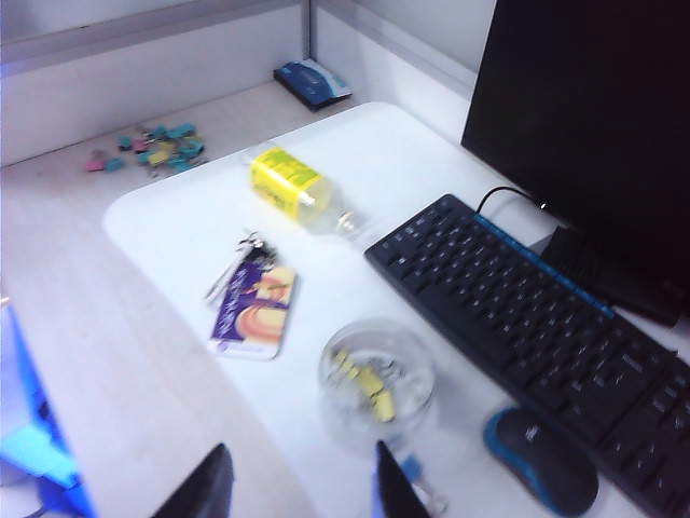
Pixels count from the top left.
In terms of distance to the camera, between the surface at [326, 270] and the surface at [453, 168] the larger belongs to the surface at [453, 168].
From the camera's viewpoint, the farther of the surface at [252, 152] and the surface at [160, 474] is the surface at [252, 152].
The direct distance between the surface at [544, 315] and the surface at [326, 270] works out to 24cm.
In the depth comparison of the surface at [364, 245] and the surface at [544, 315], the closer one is the surface at [544, 315].
